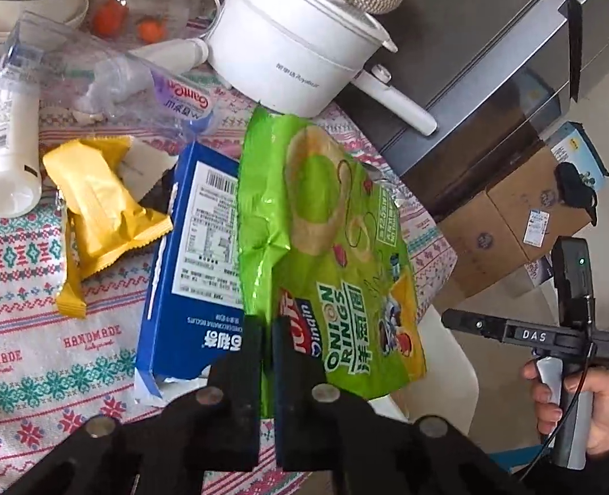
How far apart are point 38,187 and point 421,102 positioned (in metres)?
0.663

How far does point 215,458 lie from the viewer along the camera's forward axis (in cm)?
6.6

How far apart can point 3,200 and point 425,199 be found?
40.07 inches

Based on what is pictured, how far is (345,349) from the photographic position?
151 millimetres

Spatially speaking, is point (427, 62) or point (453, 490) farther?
point (427, 62)

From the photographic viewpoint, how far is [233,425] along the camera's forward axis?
73 millimetres

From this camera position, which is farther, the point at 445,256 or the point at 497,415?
the point at 497,415

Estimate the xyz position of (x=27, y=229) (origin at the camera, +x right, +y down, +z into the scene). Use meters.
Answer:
(-0.193, -0.011, 0.189)

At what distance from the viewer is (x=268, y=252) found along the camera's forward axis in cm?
13.0

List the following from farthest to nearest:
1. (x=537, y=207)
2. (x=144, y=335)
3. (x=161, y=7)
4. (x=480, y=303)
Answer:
(x=480, y=303) > (x=537, y=207) > (x=161, y=7) > (x=144, y=335)

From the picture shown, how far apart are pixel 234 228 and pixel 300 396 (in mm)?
167

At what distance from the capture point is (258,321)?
117 millimetres

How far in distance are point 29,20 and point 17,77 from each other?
0.043m

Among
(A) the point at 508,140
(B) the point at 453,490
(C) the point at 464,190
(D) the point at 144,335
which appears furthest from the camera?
(C) the point at 464,190

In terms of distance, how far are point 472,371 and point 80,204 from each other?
0.620 meters

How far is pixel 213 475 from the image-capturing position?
18.8 centimetres

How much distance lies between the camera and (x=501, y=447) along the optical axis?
99.2 cm

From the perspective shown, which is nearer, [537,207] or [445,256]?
[445,256]

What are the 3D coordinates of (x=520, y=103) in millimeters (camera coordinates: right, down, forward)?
(518, -327, 656)

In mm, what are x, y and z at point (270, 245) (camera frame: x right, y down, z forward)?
(-13, -1, 131)

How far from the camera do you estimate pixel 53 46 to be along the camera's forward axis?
0.168 m

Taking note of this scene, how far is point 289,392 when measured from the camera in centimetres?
8.2

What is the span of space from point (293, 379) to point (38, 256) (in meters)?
0.204
